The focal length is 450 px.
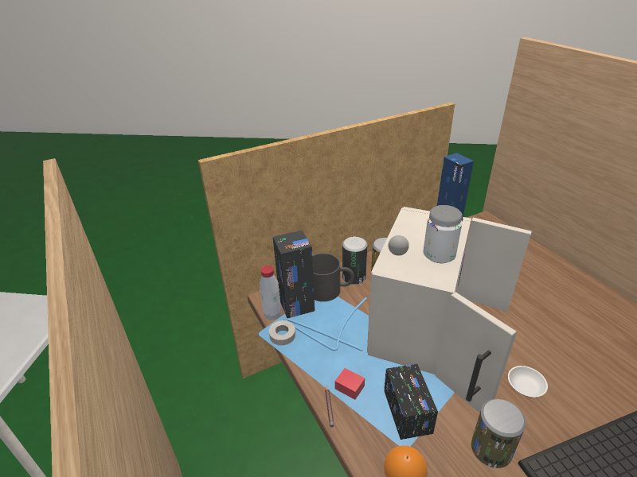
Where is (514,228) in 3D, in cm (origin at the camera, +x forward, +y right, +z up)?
(100.5, 44.3, 2.2)

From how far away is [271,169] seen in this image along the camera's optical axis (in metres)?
1.323

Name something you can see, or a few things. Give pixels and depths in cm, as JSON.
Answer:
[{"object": "pencil", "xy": [329, 407], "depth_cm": 91.2}, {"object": "can", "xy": [354, 259], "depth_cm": 117.5}, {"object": "box", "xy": [455, 181], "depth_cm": 91.2}]

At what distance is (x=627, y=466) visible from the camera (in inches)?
31.10

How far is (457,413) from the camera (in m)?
0.902

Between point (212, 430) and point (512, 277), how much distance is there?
1136mm

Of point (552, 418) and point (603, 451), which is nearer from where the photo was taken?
point (603, 451)

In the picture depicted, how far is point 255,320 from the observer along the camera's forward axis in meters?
1.615

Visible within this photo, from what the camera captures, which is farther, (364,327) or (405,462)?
(364,327)

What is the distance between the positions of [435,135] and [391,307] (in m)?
0.861

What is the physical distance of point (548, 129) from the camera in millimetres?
1219

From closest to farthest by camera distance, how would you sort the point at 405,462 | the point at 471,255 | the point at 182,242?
1. the point at 405,462
2. the point at 471,255
3. the point at 182,242

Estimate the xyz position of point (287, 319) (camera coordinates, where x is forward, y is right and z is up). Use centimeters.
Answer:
(112.2, -7.7, -20.6)

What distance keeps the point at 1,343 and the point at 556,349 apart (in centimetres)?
151.8

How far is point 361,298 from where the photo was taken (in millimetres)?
1185

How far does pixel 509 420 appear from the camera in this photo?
2.515 feet

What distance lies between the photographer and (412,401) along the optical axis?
841 mm

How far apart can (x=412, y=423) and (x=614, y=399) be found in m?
0.443
